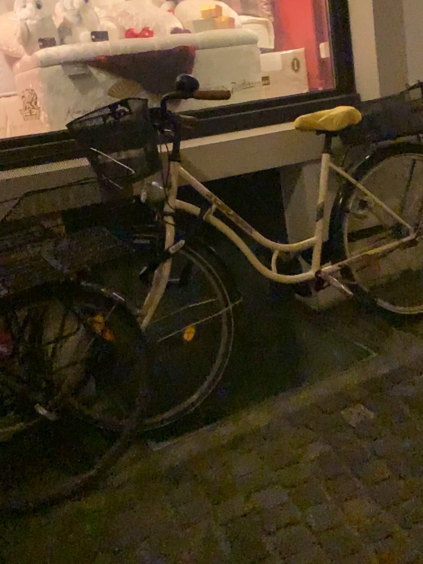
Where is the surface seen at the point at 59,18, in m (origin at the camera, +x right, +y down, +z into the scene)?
(-0.59, -1.02, 2.89)

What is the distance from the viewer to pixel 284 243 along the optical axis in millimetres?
3172

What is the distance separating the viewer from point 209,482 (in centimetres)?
229

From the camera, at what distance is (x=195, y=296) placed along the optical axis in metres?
3.06

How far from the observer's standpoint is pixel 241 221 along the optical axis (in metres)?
3.05

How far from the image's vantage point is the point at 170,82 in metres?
3.10

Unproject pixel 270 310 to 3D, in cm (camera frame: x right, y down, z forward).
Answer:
(26, 13, 333)

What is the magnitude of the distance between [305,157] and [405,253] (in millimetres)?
566

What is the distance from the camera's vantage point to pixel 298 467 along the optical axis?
227 cm

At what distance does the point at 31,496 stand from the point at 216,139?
1444 millimetres

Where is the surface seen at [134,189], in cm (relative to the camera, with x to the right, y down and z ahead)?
(-25, -30, 244)

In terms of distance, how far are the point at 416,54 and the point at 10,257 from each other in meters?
2.12

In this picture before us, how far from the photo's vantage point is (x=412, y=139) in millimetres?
2950

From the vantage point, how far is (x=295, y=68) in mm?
3326

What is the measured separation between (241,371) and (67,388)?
852 millimetres

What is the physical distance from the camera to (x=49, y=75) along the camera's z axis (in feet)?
9.70
